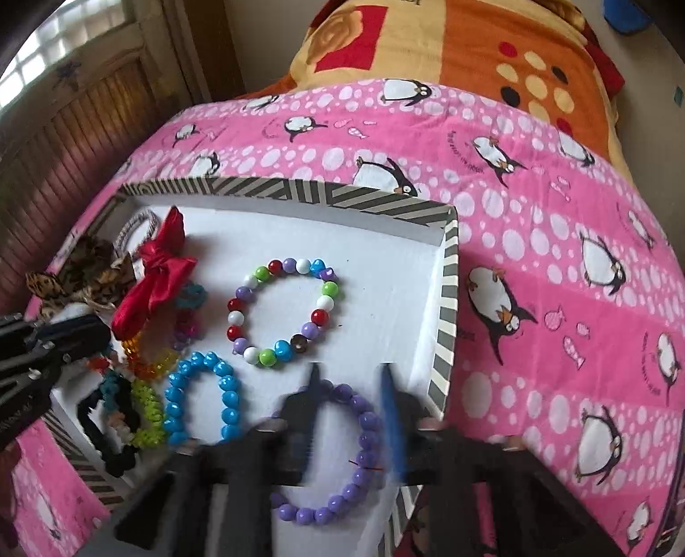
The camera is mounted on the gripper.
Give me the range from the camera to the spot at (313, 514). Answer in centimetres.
9.3 centimetres.
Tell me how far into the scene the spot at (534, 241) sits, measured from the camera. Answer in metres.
0.166 metres.
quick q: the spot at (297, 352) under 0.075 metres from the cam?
Nope.
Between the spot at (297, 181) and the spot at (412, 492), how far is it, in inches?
7.0 inches.
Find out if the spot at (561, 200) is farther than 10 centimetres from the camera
Yep.
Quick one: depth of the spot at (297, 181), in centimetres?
17.1 centimetres.
